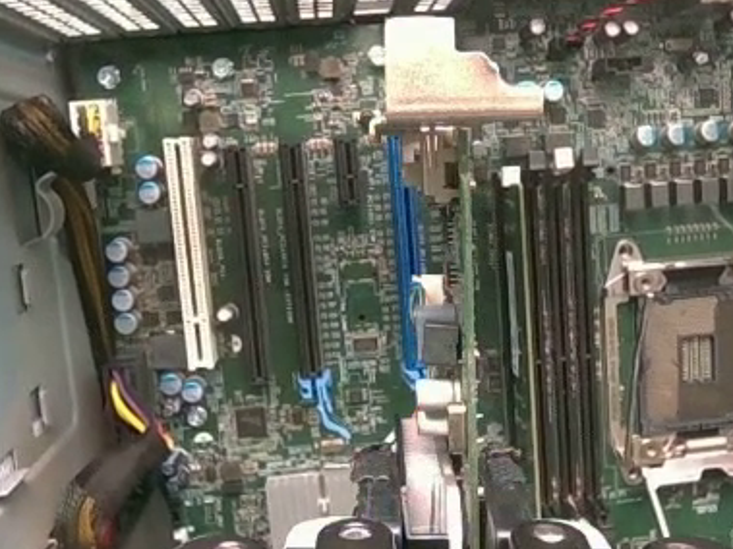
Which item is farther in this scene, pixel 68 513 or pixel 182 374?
pixel 182 374

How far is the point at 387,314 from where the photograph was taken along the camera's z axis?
0.985 ft

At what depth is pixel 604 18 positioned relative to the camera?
28.3 centimetres

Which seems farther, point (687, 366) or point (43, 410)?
point (687, 366)

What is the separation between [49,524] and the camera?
238mm

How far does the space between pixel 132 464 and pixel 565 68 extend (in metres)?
0.210

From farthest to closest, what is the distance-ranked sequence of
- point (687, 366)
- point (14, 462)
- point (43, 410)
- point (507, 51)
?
1. point (687, 366)
2. point (507, 51)
3. point (43, 410)
4. point (14, 462)

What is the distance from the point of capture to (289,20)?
0.888 ft

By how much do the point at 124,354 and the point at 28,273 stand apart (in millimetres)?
64

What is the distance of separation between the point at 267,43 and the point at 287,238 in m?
0.073

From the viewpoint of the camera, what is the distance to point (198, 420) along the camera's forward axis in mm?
300

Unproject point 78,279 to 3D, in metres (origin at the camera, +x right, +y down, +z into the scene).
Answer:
(-0.105, 0.002, 0.281)

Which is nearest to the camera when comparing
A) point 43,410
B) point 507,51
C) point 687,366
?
point 43,410

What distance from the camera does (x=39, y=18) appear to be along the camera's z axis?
0.233 metres

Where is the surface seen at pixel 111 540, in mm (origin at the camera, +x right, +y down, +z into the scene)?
(-79, 82, 239)

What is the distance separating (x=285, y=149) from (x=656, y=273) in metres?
0.154

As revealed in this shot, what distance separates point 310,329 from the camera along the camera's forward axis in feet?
0.953

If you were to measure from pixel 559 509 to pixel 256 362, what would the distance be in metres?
0.137

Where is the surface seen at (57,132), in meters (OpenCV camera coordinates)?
(-0.089, -0.041, 0.220)

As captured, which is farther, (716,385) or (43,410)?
(716,385)

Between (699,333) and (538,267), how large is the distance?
74 millimetres

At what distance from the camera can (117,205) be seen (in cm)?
28.9

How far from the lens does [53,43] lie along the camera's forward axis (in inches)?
10.65
